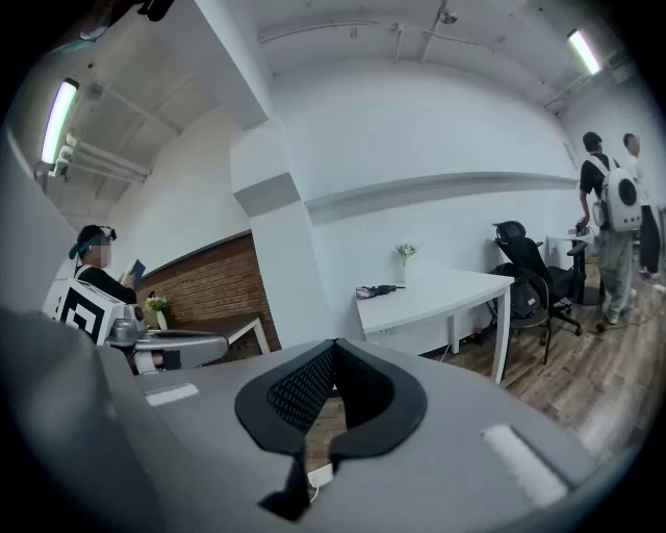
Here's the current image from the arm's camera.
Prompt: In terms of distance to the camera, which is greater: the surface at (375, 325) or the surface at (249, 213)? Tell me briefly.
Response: The surface at (249, 213).

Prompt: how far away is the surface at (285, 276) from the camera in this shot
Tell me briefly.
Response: Approximately 103.0 cm.

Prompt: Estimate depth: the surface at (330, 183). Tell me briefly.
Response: The camera is 101.1 cm from the surface at (330, 183).

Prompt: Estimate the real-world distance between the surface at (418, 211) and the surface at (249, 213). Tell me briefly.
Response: approx 128.3 cm

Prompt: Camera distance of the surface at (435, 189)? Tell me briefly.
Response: Looks like 109.7 cm.

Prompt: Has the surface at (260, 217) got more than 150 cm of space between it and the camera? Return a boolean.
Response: False

